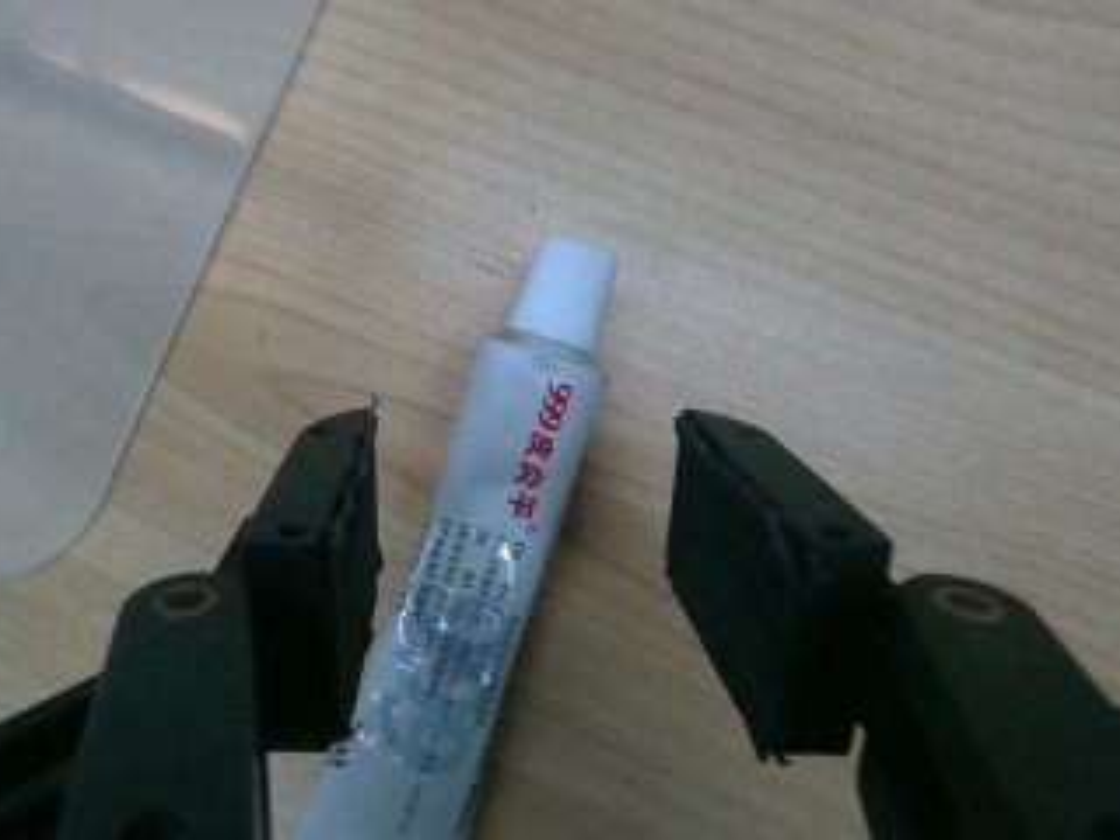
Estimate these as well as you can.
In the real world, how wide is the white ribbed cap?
Around 0.5 inches.
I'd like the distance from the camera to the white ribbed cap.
Around 4.9 inches.
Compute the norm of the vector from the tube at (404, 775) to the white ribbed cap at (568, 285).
Around 3.2 inches.
